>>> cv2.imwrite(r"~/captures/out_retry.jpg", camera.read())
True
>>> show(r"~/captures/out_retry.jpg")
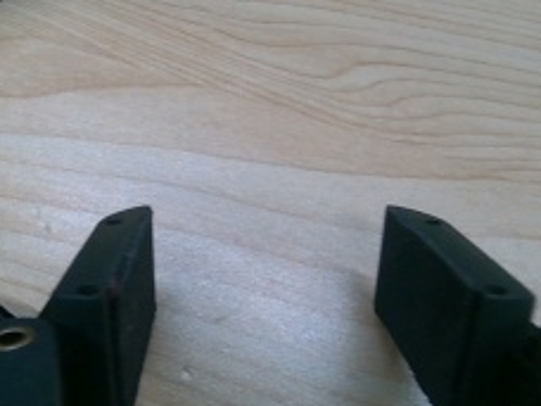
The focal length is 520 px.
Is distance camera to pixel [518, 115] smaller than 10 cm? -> Nope.
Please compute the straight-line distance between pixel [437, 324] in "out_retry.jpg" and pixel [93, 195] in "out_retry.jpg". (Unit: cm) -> Around 8.2 cm.
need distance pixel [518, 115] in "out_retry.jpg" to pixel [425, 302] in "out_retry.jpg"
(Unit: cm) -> Around 8.4 cm.
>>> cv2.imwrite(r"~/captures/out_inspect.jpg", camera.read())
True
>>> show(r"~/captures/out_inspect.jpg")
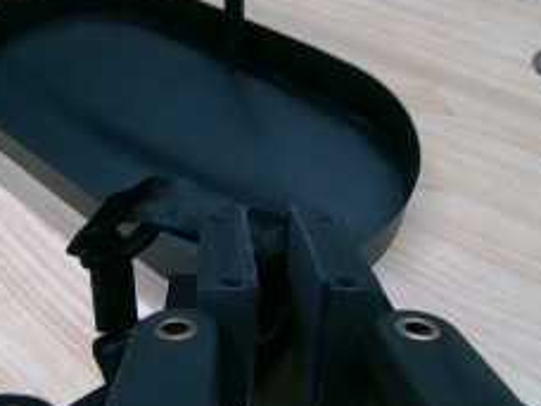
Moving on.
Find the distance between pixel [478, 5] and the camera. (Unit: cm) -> Around 40.1 cm.
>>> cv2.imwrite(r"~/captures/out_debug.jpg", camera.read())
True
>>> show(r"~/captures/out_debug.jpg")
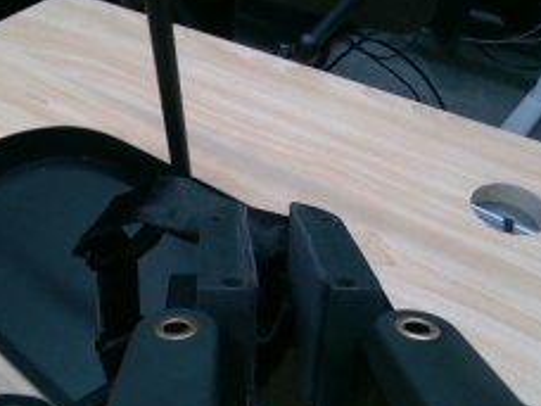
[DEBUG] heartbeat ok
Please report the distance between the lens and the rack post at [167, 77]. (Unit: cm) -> Around 26.3 cm.
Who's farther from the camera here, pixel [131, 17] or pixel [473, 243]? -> Pixel [131, 17].
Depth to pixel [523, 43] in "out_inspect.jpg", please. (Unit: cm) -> Around 36.9 cm.
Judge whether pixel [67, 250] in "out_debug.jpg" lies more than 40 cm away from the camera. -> Nope.
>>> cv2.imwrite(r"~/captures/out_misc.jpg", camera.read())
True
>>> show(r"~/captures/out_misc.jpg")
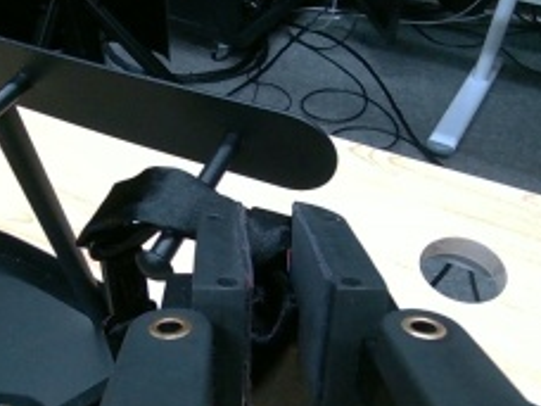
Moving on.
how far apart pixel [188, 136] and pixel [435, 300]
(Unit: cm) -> Around 22.3 cm.
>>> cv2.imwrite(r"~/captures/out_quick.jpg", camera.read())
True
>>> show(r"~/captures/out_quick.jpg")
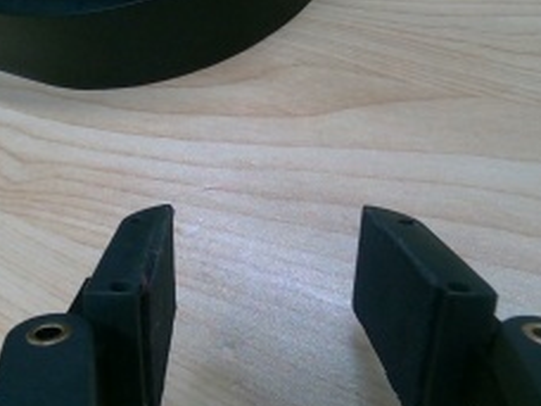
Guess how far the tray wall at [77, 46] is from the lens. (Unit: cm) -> Around 16.5 cm.
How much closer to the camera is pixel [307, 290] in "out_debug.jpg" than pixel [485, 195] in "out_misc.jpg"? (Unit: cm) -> 27.7 cm.
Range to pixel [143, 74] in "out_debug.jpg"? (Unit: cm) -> Around 48.3 cm.
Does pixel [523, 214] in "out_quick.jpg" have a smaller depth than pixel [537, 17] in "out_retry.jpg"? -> Yep.
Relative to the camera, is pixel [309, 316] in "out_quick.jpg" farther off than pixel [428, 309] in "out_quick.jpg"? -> Yep.
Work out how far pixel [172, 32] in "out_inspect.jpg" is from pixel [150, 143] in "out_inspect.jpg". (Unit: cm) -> Around 11.1 cm.
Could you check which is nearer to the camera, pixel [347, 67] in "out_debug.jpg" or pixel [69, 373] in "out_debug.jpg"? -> Pixel [69, 373] in "out_debug.jpg".
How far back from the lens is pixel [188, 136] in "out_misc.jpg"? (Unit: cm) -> Around 12.9 cm.
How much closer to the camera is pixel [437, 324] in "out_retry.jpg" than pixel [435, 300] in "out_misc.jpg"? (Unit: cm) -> 22.8 cm.
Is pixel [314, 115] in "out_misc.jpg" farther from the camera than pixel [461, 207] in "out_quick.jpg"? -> Yep.
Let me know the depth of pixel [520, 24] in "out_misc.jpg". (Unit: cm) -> Around 182.5 cm.
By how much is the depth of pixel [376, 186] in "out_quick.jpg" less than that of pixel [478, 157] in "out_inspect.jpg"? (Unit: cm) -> 15.3 cm.
